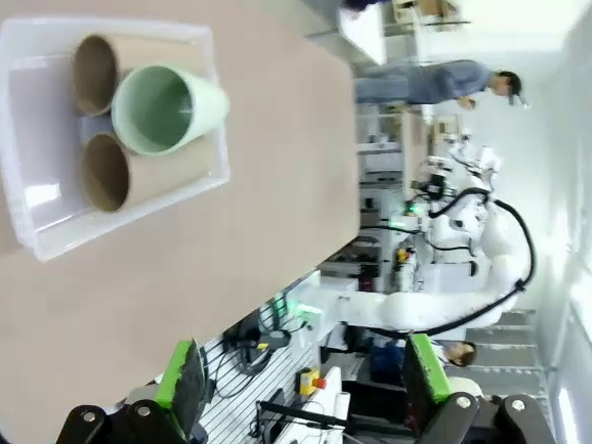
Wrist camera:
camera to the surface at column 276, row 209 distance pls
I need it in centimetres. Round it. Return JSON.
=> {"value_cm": 75}
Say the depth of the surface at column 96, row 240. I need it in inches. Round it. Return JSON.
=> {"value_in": 15}
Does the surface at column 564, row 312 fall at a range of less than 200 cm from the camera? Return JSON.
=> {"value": false}
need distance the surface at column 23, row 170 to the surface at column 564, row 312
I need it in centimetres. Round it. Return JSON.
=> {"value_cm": 449}
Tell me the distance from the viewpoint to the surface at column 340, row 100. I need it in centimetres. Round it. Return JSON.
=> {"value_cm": 106}
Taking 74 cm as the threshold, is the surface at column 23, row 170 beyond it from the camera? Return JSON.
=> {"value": false}
